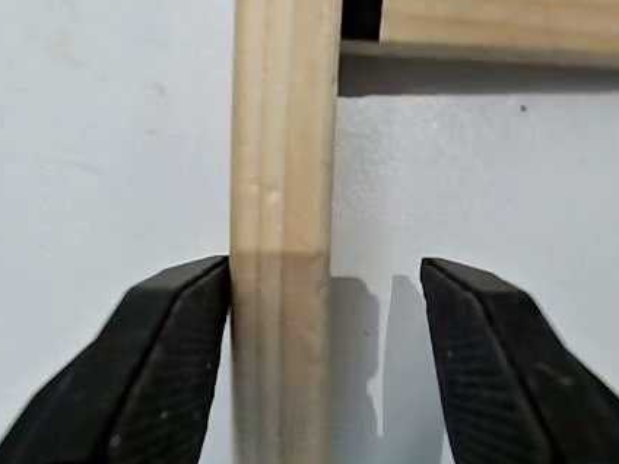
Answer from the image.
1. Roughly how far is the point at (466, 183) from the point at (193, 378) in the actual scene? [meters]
~0.084 m
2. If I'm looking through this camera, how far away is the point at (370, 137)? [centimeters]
11.9 cm, roughly.
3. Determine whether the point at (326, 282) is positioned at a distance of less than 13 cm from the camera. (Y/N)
Y
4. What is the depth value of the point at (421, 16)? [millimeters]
The point at (421, 16) sits about 99 mm away.
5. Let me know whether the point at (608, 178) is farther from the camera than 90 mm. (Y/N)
Y
